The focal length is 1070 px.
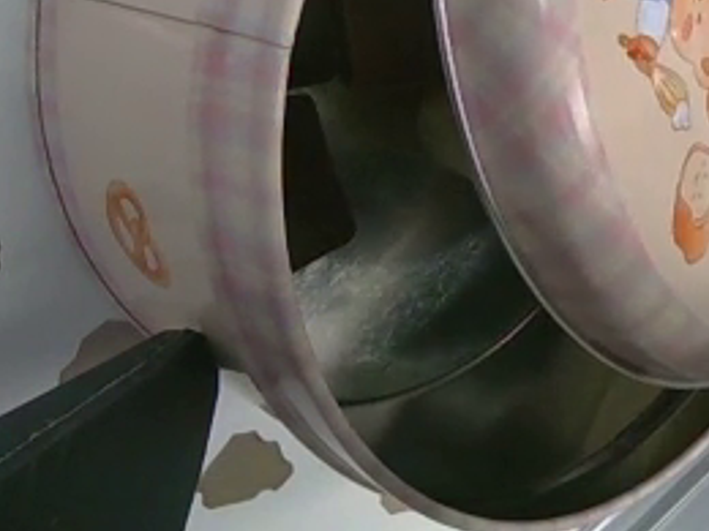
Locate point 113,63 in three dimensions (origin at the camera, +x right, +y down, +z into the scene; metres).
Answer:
(-0.030, -0.026, 0.142)

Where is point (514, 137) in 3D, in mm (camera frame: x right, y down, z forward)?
(18, -15, 120)

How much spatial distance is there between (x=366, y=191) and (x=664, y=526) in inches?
6.69

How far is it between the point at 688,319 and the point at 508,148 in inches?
1.48

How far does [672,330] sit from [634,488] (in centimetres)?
6.2

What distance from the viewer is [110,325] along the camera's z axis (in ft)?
0.615

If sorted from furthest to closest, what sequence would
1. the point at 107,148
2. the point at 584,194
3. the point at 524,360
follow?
1. the point at 524,360
2. the point at 107,148
3. the point at 584,194

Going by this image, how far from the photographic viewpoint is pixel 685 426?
200 mm

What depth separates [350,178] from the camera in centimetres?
18.9

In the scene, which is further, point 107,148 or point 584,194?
point 107,148

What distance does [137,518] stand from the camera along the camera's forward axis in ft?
0.434

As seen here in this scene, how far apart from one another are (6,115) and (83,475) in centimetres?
7.0

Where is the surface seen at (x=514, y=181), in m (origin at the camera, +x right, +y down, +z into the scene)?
(0.019, -0.010, 0.122)

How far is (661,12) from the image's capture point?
0.126 metres

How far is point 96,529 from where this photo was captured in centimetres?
12.2

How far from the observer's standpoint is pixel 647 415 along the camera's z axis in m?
0.203

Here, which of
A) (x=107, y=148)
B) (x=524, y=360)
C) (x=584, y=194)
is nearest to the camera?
(x=584, y=194)

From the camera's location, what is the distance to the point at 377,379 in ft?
0.667

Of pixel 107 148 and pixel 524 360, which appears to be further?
pixel 524 360

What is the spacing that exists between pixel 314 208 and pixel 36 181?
0.138 ft

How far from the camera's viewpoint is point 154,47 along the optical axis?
5.31 inches

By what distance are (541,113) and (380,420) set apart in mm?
89
